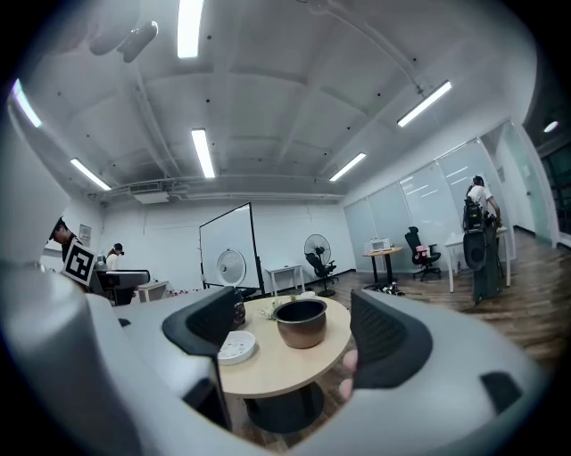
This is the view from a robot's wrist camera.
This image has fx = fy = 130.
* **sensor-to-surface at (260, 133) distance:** 2.67m
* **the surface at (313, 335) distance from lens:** 0.42m
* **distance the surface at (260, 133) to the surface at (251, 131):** 0.23m
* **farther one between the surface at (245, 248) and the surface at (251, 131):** the surface at (251, 131)
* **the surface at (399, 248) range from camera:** 2.63m
